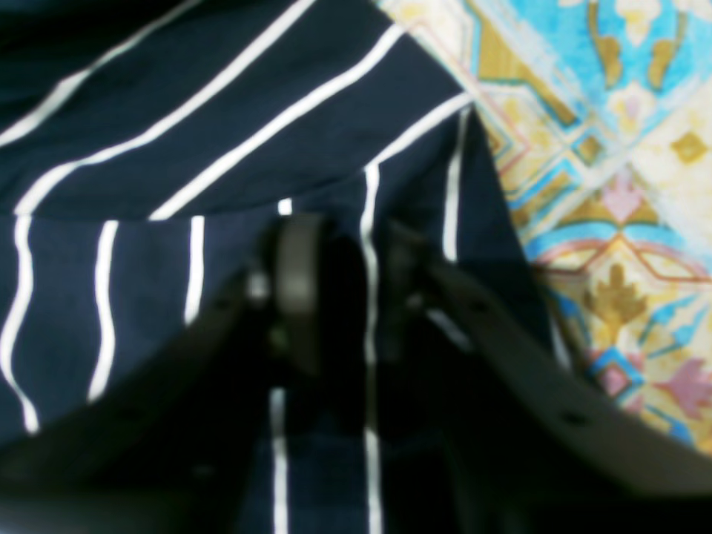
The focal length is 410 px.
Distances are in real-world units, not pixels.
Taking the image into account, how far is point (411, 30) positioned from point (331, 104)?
3.8cm

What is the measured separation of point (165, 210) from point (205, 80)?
37 mm

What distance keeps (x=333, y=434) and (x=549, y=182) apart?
93mm

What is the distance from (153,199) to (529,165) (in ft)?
0.349

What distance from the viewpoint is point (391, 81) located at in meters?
0.112

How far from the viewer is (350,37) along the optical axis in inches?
4.59

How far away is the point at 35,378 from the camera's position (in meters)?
0.110

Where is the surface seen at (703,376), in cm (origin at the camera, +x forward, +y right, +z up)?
(11.6, 9.9, -3.1)

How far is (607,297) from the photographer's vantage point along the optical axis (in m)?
0.118

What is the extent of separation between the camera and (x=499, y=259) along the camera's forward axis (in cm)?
10.8

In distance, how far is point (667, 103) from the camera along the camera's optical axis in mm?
118

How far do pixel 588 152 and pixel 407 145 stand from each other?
5.6cm

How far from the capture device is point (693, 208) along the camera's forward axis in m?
0.117

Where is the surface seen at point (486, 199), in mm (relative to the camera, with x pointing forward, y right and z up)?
(108, 34, 18)

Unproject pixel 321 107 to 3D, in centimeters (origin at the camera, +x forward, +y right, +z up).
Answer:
(10.9, -0.9, 4.3)

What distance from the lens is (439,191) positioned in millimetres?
106

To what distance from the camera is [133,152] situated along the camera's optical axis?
0.111 metres

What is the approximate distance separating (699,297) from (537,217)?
5.1 cm
